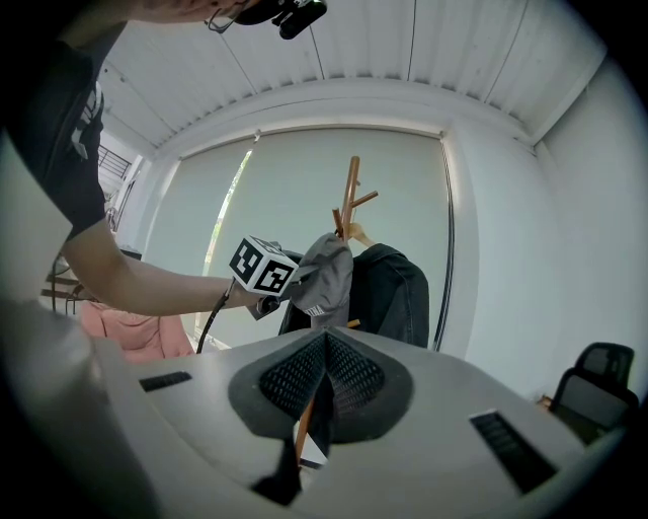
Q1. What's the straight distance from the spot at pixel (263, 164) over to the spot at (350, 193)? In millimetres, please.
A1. 1152 millimeters

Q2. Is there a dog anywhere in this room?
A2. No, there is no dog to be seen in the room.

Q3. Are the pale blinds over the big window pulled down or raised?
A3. The blinds are pulled down.

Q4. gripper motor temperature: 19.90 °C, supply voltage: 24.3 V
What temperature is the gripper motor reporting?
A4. The gripper motor is reporting 19.90 °C.

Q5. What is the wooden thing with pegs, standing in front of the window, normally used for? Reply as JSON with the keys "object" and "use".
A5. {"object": "wooden coat rack", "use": "hanging up coats, jackets and other clothing"}

